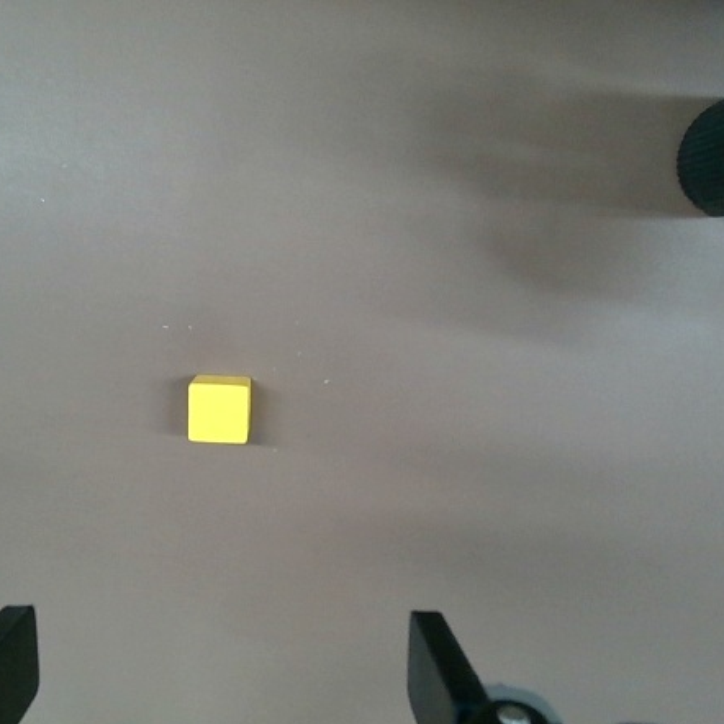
The real-world width of the yellow block @ (218, 400) is close to 2.0 in.
